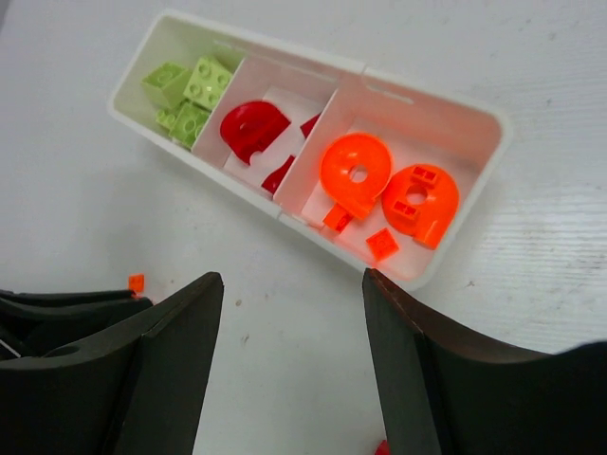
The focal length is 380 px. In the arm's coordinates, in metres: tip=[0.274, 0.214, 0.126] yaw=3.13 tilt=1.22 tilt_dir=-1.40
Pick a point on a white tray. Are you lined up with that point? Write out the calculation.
White tray: pixel (460, 135)
Spot straight below the gripper: (370, 304)
Gap right in the image ≈ 0.068 m
Gap up in the image ≈ 0.087 m
Image right, in the arm's axes = (cos(yaw), sin(yaw)) = (cos(3.13), sin(3.13)) = (-1.000, 0.012)
Image up, in the arm's axes = (-sin(yaw), cos(yaw)) = (-0.012, -1.000)
Move = gap right × image right + gap up × image up = 0.068 × (-1.000, 0.012) + 0.087 × (-0.012, -1.000) = (-0.069, -0.086) m
Goal = tip + move = (0.274, 0.214) + (-0.069, -0.086) = (0.205, 0.128) m
Length of the move = √((-0.069)² + (-0.086)²) = 0.110 m
Lined up (within 0.02 m)? 0.110 ≥ 0.02, so no
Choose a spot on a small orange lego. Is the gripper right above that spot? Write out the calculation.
Small orange lego: pixel (382, 244)
Spot straight below the gripper: (370, 304)
Gap right in the image ≈ 0.013 m
Gap up in the image ≈ 0.037 m
Image right, in the arm's axes = (cos(yaw), sin(yaw)) = (cos(3.13), sin(3.13)) = (-1.000, 0.012)
Image up, in the arm's axes = (-sin(yaw), cos(yaw)) = (-0.012, -1.000)
Move = gap right × image right + gap up × image up = 0.013 × (-1.000, 0.012) + 0.037 × (-0.012, -1.000) = (-0.013, -0.037) m
Goal = tip + move = (0.274, 0.214) + (-0.013, -0.037) = (0.261, 0.177) m
Length of the move = √((-0.013)² + (-0.037)²) = 0.039 m
Lined up (within 0.02 m)? 0.039 ≥ 0.02, so no
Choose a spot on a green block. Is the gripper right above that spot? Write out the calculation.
Green block: pixel (165, 84)
Spot straight below the gripper: (370, 304)
Gap right in the image ≈ -0.139 m
Gap up in the image ≈ 0.175 m
Image right, in the arm's axes = (cos(yaw), sin(yaw)) = (cos(3.13), sin(3.13)) = (-1.000, 0.012)
Image up, in the arm's axes = (-sin(yaw), cos(yaw)) = (-0.012, -1.000)
Move = gap right × image right + gap up × image up = -0.139 × (-1.000, 0.012) + 0.175 × (-0.012, -1.000) = (0.137, -0.177) m
Goal = tip + move = (0.274, 0.214) + (0.137, -0.177) = (0.411, 0.037) m
Length of the move = √(0.137² + (-0.177)²) = 0.224 m
Lined up (within 0.02 m)? 0.224 ≥ 0.02, so no
